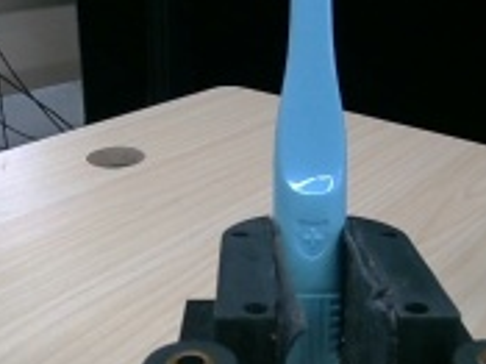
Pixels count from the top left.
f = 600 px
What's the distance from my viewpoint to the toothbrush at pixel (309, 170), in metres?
approx. 0.094 m
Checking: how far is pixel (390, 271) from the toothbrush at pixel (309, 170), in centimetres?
approx. 2.0 cm
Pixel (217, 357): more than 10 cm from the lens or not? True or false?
false
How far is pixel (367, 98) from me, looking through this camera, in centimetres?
approx. 125.2 cm
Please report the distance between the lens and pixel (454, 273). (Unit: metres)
approx. 0.359 m
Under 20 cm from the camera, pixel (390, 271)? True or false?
true
